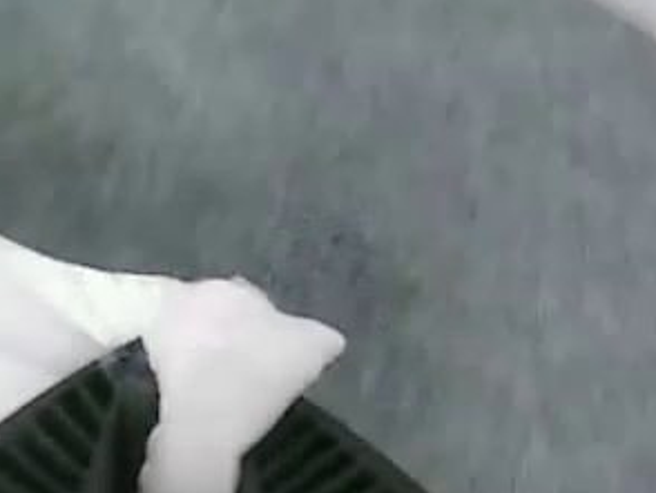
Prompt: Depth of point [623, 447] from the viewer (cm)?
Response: Depth: 36.9 centimetres.

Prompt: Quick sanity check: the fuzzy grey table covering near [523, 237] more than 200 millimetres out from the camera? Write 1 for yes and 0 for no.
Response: 1

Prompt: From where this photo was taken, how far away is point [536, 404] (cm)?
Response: About 35.5 centimetres.

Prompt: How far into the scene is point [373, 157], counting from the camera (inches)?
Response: Its depth is about 13.4 inches.

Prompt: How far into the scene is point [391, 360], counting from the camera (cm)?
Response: Point [391, 360] sits about 32.8 centimetres away.

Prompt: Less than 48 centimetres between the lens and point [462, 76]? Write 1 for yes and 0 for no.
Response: 1

